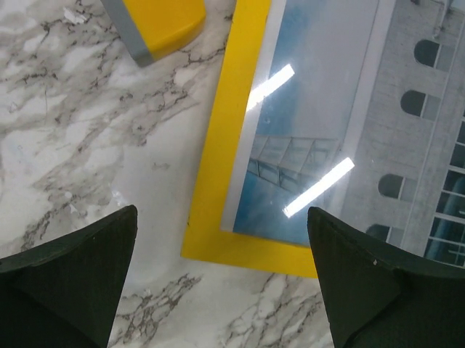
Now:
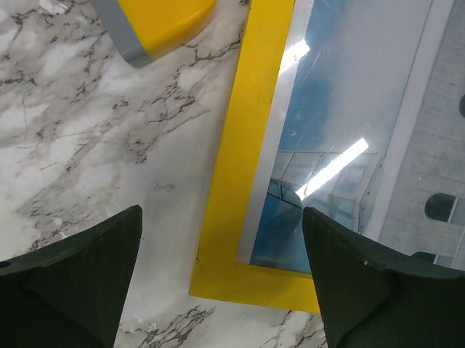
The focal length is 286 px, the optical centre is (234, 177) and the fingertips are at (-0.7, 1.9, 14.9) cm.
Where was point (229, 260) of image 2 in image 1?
[215, 228]
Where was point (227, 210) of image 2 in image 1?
[213, 183]
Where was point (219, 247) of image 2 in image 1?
[206, 215]
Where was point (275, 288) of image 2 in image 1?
[255, 253]
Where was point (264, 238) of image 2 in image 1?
[245, 210]
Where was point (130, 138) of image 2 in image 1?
[133, 124]
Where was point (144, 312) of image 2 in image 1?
[140, 278]
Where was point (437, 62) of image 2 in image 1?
[381, 68]
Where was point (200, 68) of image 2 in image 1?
[192, 69]
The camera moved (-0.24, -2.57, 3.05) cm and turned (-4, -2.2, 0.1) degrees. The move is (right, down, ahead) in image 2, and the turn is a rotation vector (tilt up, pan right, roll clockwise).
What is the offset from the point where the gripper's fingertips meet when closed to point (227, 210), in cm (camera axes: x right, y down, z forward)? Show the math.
In image 1: (213, 183)
Lens distortion: small
Corrected for the turn = (213, 183) rotated by (4, 2.2, -0.1) degrees = (224, 163)
Disparity in y = 163 - 210 = -47 px
Pixels from centre = 163 - 177 = -14 px
Depth = (focal length · move down - pixels from centre · move ahead) / disparity = (286 · (-2.57) - (-14) · 3.05) / (-47) = (-735.02 - (-42.7)) / (-47) = -692.32 / (-47) = 14.7 cm
Right of the camera = (x - centre x) · depth / focal length = (227 - 234) · 14.7 / 286 = -0.4 cm
Down from the camera = (y - centre y) · depth / focal length = (210 - 177) · 14.7 / 286 = 1.7 cm
From the fingertips = (right, down, depth) - fingertips = (-0.4, 1.7, 14.7) - (-0.7, 1.9, 14.9) = (0.3, -0.2, -0.2) cm
Would closing now pinch that exact spot? yes
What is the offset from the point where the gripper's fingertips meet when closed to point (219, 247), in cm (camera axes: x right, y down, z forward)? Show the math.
In image 1: (206, 215)
Lens distortion: small
Corrected for the turn = (206, 215) rotated by (4, 2.2, -0.1) degrees = (217, 195)
Disparity in y = 195 - 247 = -52 px
Pixels from centre = 195 - 177 = 18 px
Depth = (focal length · move down - pixels from centre · move ahead) / disparity = (286 · (-2.57) - 18 · 3.05) / (-52) = (-735.02 - 54.9) / (-52) = -789.92 / (-52) = 15.2 cm
Right of the camera = (x - centre x) · depth / focal length = (219 - 234) · 15.2 / 286 = -0.8 cm
Down from the camera = (y - centre y) · depth / focal length = (247 - 177) · 15.2 / 286 = 3.7 cm
From the fingertips = (right, down, depth) - fingertips = (-0.8, 3.7, 15.2) - (-0.7, 1.9, 14.9) = (-0.1, 1.8, 0.3) cm
Would closing now pinch that exact spot? maybe
